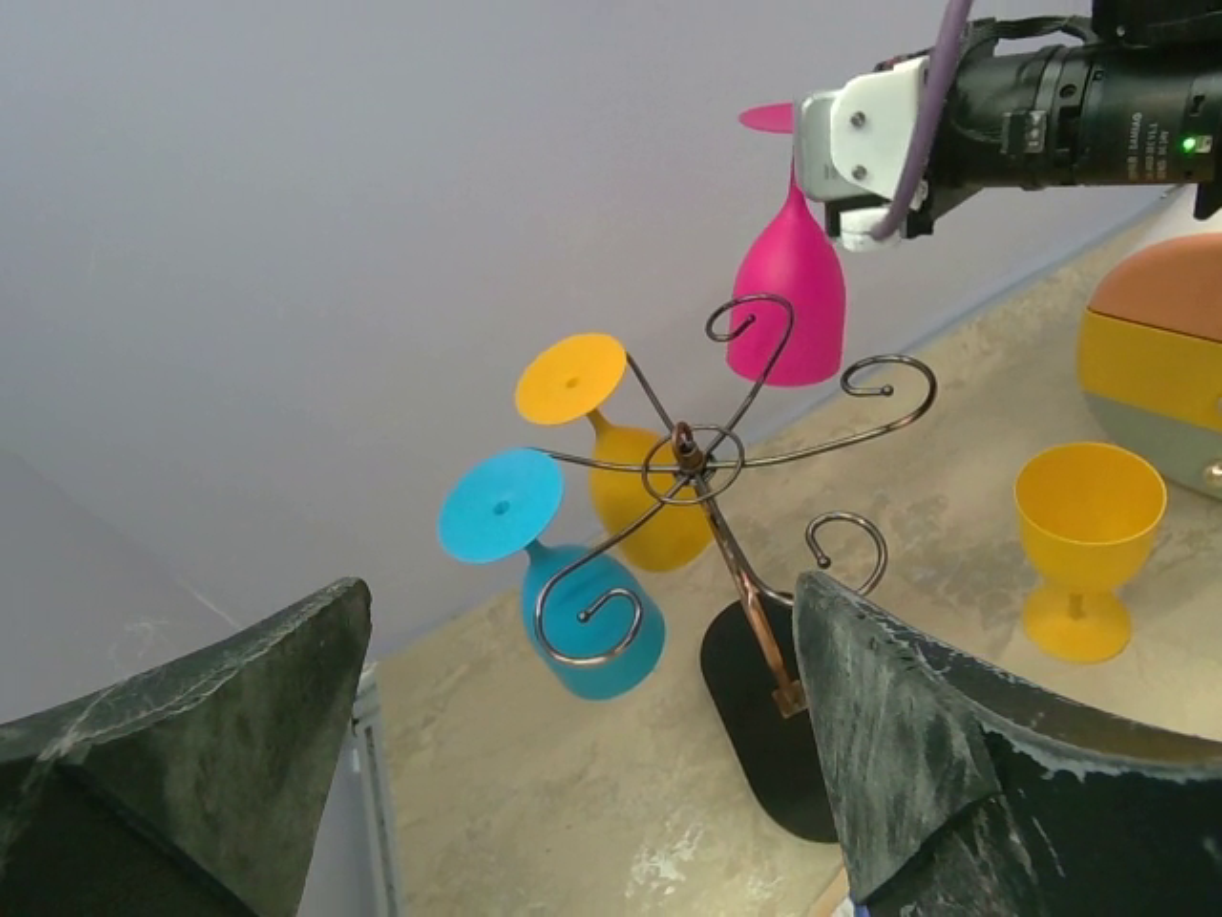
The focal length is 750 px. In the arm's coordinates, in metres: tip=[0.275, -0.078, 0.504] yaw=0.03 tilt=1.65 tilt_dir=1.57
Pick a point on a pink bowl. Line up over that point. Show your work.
Pink bowl: pixel (812, 277)
Going straight down, the gripper lands: below the picture
Gap right in the picture ≈ 0.084 m
Gap up in the picture ≈ 0.322 m
Picture right, in the arm's axes = (cos(yaw), sin(yaw)) = (cos(0.03), sin(0.03)) = (1.000, 0.030)
Picture up, in the arm's axes = (-sin(yaw), cos(yaw)) = (-0.030, 1.000)
Move = gap right * picture right + gap up * picture up = 0.084 * (1.000, 0.030) + 0.322 * (-0.030, 1.000) = (0.074, 0.325) m
New position = tip + move = (0.275, -0.078) + (0.074, 0.325) = (0.349, 0.247) m
Length of the move = sqrt(0.074^2 + 0.325^2) = 0.333 m
Already lined up (within 0.02 m)? 0.333 >= 0.02, so no
